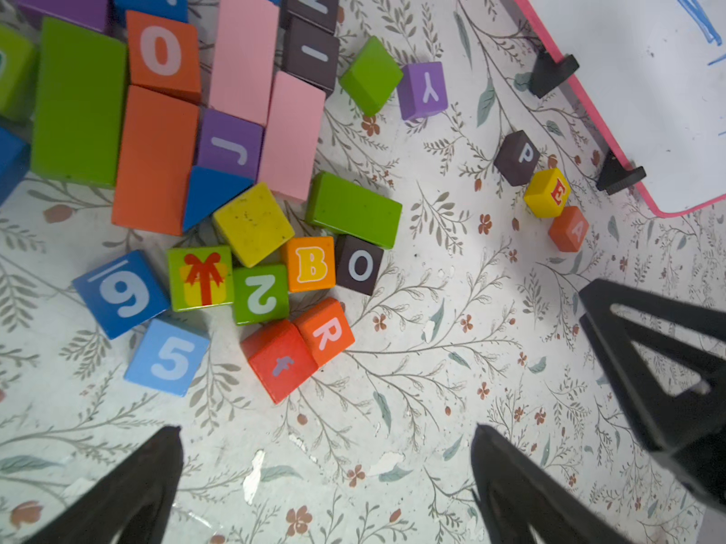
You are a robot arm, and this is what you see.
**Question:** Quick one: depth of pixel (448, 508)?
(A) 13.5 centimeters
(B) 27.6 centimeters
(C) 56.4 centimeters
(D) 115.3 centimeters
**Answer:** B

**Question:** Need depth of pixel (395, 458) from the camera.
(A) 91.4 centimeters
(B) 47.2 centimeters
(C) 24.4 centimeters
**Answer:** C

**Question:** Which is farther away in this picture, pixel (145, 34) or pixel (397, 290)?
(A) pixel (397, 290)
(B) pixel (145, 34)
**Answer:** A

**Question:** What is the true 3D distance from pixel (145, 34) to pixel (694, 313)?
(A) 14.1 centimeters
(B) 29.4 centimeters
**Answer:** B

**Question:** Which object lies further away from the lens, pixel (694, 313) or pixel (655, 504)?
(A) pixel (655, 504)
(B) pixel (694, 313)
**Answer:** A

